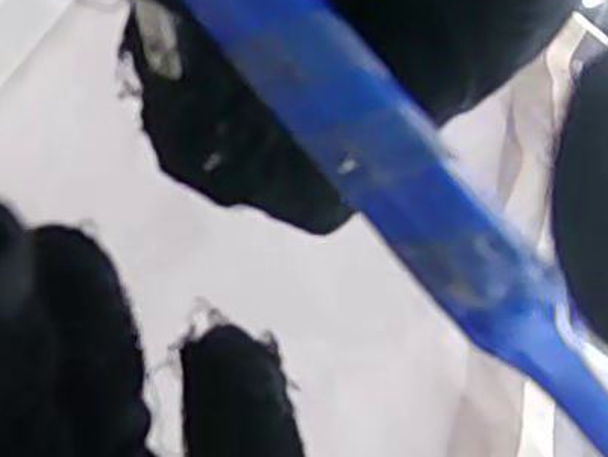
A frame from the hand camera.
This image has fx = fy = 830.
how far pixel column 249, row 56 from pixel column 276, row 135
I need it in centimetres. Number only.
2.0
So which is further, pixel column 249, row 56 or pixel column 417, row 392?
pixel column 417, row 392
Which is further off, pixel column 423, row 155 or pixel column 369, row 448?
pixel column 369, row 448
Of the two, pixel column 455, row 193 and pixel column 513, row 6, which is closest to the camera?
pixel column 455, row 193
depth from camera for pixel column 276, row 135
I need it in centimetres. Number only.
13.2
